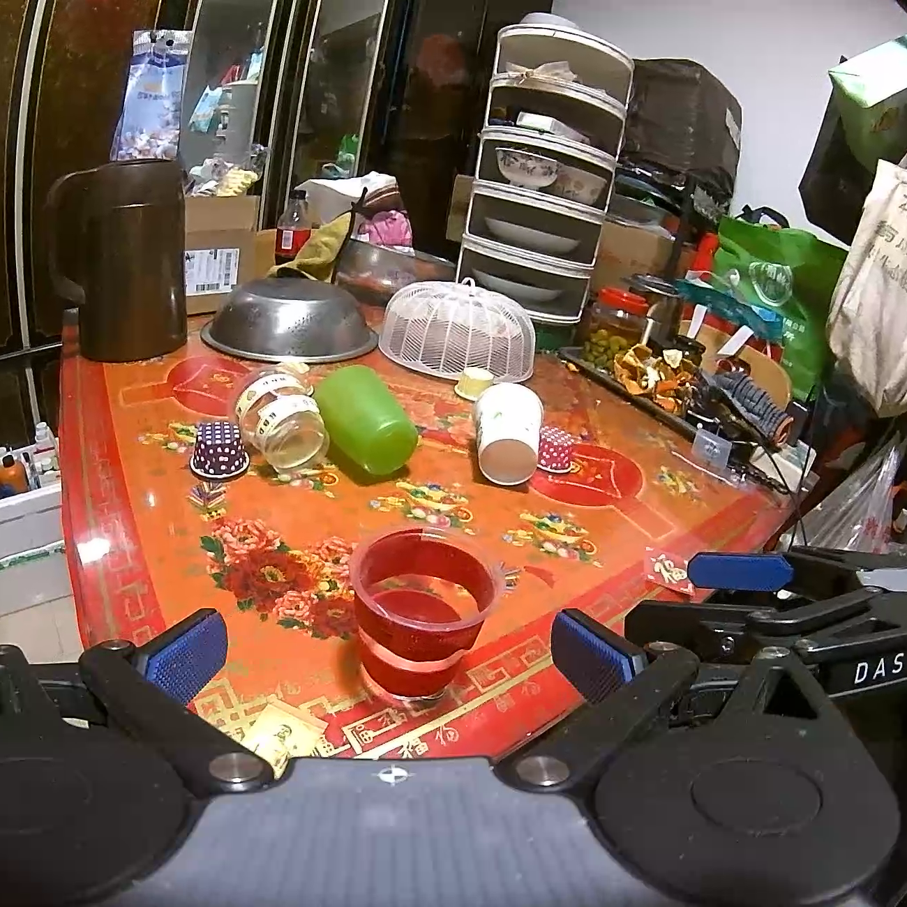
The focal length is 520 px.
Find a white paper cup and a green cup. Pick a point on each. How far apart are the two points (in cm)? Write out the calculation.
White paper cup: at (507, 433), depth ≈ 42.0 cm
Green cup: at (365, 421), depth ≈ 40.4 cm
Difference in the image plane ≈ 11.6 cm
Depth difference = 42.0 - 40.4 = 1.6 cm
Straight-line distance = √(difference in the image plane² + depth difference²) = √(11.6² + 1.6²) = 11.7 cm
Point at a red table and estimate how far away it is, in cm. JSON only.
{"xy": [598, 517], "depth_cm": 43.4}
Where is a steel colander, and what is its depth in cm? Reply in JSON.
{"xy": [291, 325], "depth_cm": 61.9}
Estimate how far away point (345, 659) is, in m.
0.28
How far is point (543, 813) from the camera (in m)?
0.05
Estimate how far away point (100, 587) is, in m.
0.29
